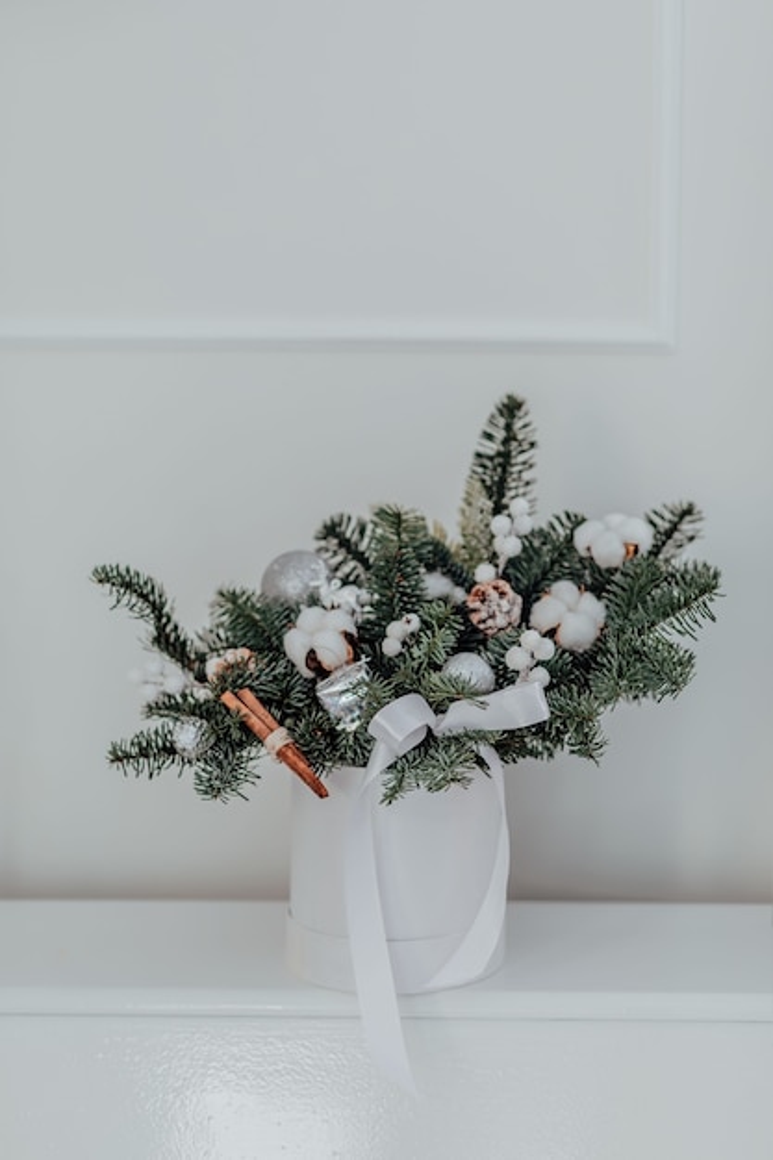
camera to the round gift box distance pls
That's 1.26 meters.
Depth to pixel [277, 393], please.
Close to 1.54 meters.
distance from camera to the white satin ribbon?
The depth is 1.23 meters.
what depth is the cinnamon stick at [269, 727] at
Maybe 1.23 meters.
dist the white satin ribbon at [364, 864] to the christmas floral arrangement at [421, 634]?
Around 0.16 meters.
How far away from the viewer does the christmas floral arrangement sit?
1.24 meters or so.
Give me the depth of pixel [28, 466].
Estimated at 1.54 meters.
